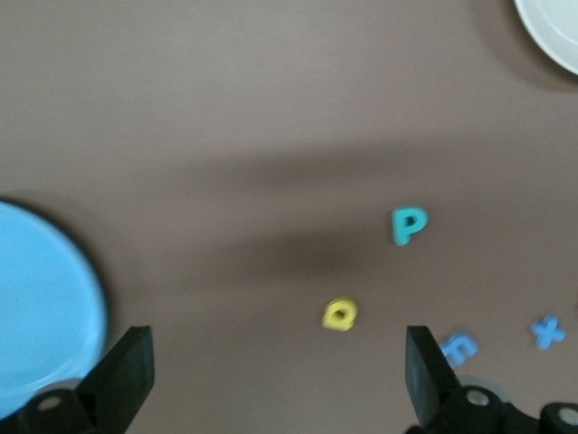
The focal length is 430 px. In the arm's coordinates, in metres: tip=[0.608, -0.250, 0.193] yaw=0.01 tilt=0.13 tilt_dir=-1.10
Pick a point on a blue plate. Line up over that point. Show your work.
Blue plate: at (27, 298)
Where the gripper would land: (281, 199)
Offset right in the picture ≈ -0.213 m
Offset up in the picture ≈ -0.074 m
Picture right, in the arm's axes = (cos(yaw), sin(yaw)) = (cos(0.01), sin(0.01)) = (1.000, 0.010)
Picture up, in the arm's axes = (-sin(yaw), cos(yaw)) = (-0.010, 1.000)
Move = offset right × picture right + offset up × picture up = -0.213 × (1.000, 0.010) + (-0.074) × (-0.010, 1.000) = (-0.212, -0.076) m
Target = tip + move = (0.608, -0.250) + (-0.212, -0.076) = (0.396, -0.326) m
Distance to move = √((-0.212)² + (-0.076)²) = 0.225 m
Lined up already (within 0.02 m)? 0.225 ≥ 0.02, so no
